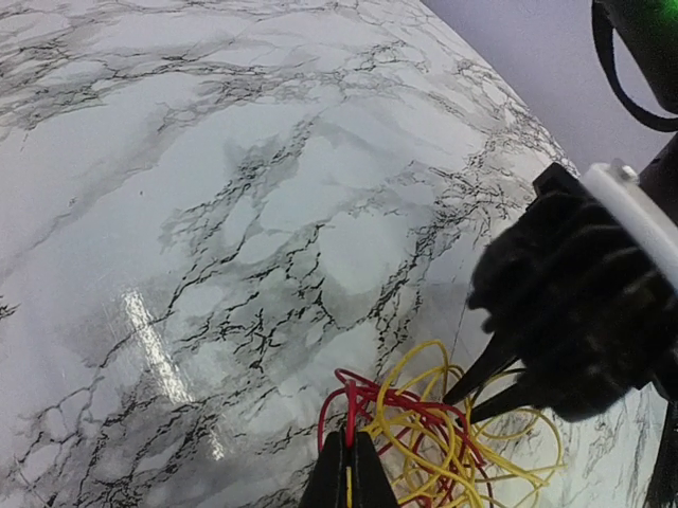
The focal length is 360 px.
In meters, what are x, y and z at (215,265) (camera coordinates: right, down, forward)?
(-0.056, 0.002, 0.148)

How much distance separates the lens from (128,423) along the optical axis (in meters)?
0.10

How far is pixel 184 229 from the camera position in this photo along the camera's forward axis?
0.15 m

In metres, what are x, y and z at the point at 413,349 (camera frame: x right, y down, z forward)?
(0.034, 0.044, 0.171)

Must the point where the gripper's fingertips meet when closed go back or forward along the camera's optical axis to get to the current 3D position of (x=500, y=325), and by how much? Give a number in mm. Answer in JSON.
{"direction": "back", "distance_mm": 41}

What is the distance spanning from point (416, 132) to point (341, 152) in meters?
0.08

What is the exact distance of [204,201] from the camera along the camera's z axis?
0.519ft

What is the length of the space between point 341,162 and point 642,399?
0.36 meters

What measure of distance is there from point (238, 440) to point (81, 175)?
0.14m

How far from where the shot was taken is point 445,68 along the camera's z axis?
34.7 centimetres

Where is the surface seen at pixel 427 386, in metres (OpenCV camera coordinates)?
(0.040, 0.061, 0.164)

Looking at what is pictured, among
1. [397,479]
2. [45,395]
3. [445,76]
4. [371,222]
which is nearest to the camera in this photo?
[45,395]

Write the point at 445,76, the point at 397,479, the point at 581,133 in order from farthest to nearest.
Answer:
the point at 581,133
the point at 445,76
the point at 397,479

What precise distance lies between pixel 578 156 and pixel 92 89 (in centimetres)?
56.6

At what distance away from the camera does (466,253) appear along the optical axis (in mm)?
219

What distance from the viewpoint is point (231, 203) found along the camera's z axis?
16.4cm

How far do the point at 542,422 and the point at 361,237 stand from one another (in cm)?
16.3

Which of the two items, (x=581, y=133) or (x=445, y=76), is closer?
(x=445, y=76)

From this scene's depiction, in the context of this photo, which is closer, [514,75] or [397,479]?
[397,479]

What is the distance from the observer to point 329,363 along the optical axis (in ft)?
0.49

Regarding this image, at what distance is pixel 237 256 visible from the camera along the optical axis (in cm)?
15.4

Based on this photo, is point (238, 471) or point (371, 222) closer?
point (238, 471)

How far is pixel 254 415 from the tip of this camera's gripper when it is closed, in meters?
0.05

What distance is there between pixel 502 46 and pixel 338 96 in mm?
393

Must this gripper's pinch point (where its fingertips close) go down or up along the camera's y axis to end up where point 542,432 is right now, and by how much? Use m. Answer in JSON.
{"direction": "down", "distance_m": 0.054}

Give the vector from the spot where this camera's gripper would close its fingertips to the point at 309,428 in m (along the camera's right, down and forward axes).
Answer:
(-0.015, 0.015, 0.041)

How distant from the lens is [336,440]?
3.31 inches
